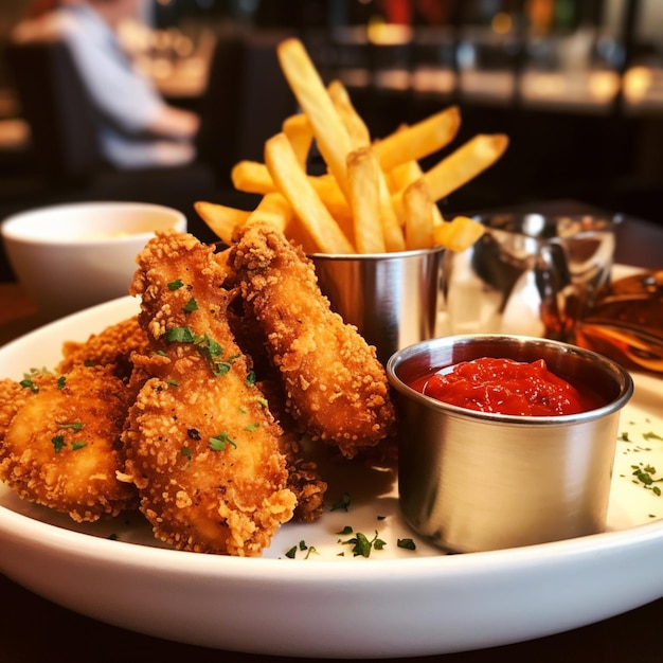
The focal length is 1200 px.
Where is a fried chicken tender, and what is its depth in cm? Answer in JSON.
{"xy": [199, 411], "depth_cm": 31.0}
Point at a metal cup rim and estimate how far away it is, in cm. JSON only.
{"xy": [513, 418], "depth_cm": 30.0}
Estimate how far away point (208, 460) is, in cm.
30.4
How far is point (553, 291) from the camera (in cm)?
46.1
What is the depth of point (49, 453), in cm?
31.8
